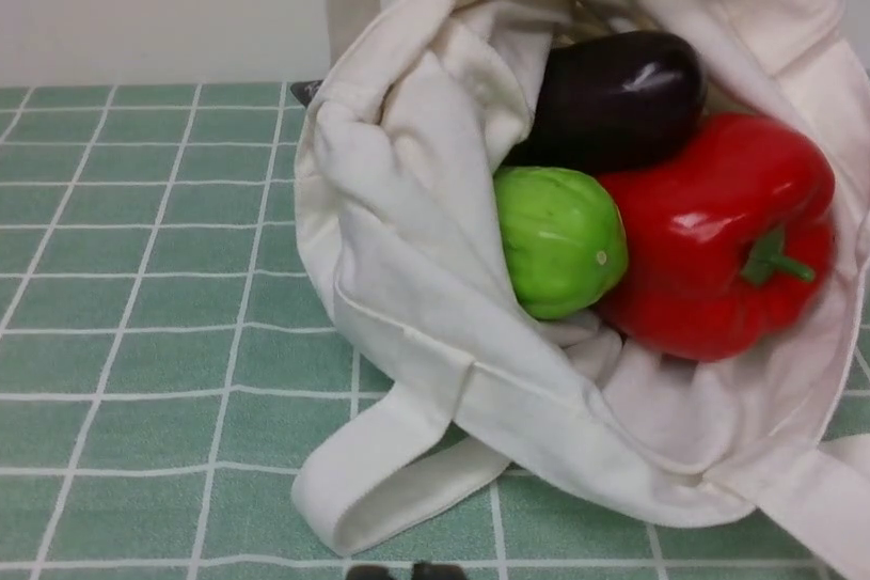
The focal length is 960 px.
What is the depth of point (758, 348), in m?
0.350
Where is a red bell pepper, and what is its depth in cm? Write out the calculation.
Pixel: (724, 206)
Edges: (713, 360), (719, 115)
Span in the image = √((719 − 713)² + (360 − 115)²) = 245 px
True span ≈ 8.4 cm
Distance = focal length × true span ÷ span in the image = 960 × 8.4 ÷ 245 = 32.9 cm
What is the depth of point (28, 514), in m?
0.307
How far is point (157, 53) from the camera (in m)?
0.521
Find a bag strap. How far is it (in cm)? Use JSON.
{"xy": [813, 487], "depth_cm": 27.0}
